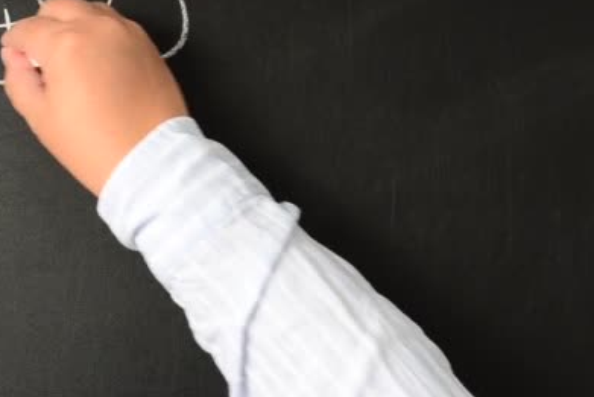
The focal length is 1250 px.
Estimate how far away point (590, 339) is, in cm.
107.7
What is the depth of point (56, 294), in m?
0.967
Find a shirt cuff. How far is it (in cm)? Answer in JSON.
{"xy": [173, 192], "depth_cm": 82.5}
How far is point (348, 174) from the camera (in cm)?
102.4
